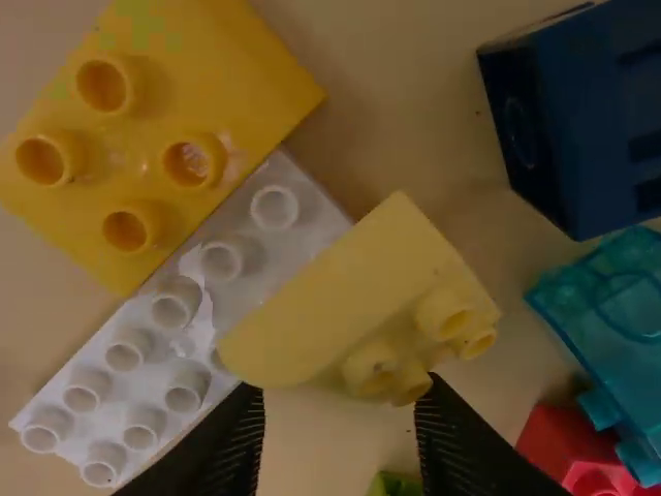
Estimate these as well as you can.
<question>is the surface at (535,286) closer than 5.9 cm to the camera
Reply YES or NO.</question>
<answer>NO</answer>
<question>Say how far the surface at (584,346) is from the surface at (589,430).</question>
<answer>4.0 cm</answer>
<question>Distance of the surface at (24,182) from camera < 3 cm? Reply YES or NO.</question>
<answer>NO</answer>
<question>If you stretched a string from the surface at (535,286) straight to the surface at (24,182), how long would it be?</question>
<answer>11.4 cm</answer>
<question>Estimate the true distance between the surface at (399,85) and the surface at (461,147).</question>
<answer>1.9 cm</answer>
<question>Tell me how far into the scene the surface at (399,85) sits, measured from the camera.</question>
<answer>8.5 cm</answer>
